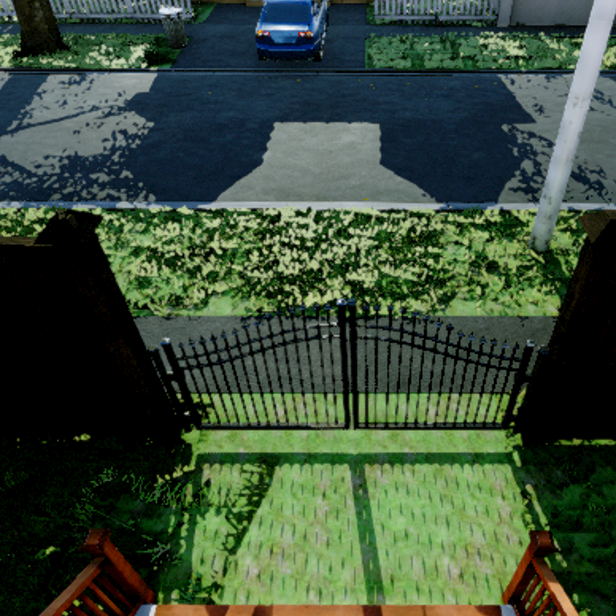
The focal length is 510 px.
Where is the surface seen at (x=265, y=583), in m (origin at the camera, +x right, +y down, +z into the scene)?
(-0.32, 2.26, 4.16)

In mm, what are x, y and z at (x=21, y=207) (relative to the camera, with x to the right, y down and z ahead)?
(-4782, -1694, 9431)

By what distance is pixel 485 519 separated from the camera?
4.34 metres

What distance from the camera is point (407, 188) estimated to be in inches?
361

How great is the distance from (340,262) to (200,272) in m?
2.01

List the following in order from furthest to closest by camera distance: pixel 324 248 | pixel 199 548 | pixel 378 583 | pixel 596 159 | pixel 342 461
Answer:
pixel 596 159, pixel 324 248, pixel 342 461, pixel 199 548, pixel 378 583

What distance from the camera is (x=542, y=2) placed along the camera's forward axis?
51.6ft

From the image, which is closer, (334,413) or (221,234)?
(334,413)

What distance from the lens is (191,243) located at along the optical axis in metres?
8.15

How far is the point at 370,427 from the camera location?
5.03 m

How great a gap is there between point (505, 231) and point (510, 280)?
1375 millimetres

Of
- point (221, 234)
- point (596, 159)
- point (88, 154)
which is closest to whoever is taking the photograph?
point (221, 234)

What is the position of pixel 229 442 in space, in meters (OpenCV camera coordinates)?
(-0.77, 1.38, 5.30)

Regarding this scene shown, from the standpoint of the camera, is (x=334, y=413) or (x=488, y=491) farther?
(x=334, y=413)

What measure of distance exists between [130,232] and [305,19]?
8.86 metres

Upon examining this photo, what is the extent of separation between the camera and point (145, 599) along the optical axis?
400 centimetres

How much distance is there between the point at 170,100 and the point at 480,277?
30.7ft

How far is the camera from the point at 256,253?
25.7 feet

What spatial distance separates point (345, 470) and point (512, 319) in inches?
118

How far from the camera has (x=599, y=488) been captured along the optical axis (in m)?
4.44

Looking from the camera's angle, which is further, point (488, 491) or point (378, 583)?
point (488, 491)

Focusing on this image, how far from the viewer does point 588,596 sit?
12.3 ft

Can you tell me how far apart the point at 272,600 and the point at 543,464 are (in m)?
2.79
